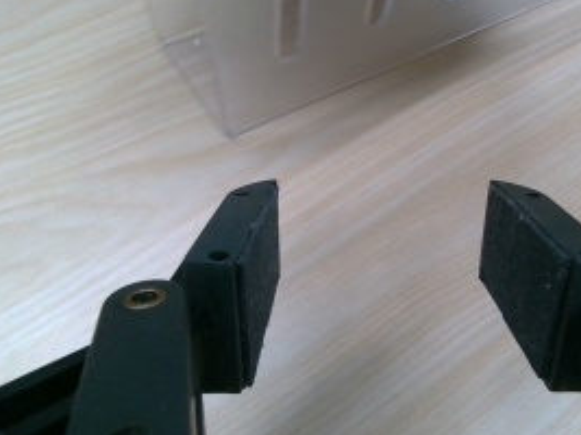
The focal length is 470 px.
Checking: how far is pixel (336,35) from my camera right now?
The camera is 17.4 cm from pixel (336,35).
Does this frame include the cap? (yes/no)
no
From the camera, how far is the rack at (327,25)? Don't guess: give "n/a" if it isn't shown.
Its depth is about 16.8 cm.
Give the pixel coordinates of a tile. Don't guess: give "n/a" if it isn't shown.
n/a
